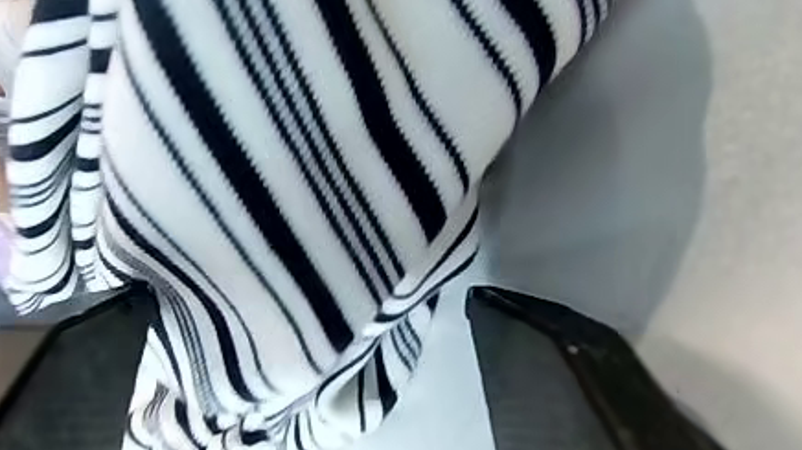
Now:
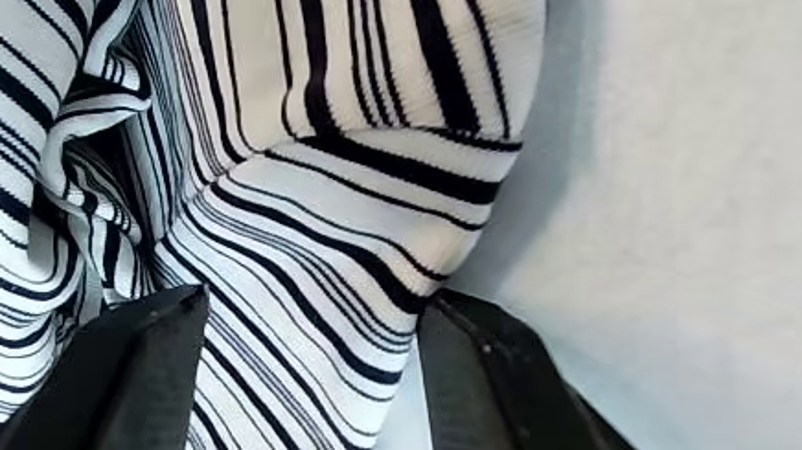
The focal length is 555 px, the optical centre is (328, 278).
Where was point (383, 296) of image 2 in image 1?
moved
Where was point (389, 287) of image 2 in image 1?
moved
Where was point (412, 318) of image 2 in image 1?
moved
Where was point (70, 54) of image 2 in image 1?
moved
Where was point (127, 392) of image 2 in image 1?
on the gripper
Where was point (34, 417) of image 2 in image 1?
on the gripper
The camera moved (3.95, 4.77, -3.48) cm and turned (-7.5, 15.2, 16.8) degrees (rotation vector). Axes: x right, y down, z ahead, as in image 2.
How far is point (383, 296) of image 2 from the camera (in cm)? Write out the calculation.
In image 1: it moved, so can't triangulate
Depth ≈ 9.4 cm
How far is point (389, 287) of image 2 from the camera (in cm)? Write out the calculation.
In image 1: it moved, so can't triangulate
Depth ≈ 9.3 cm
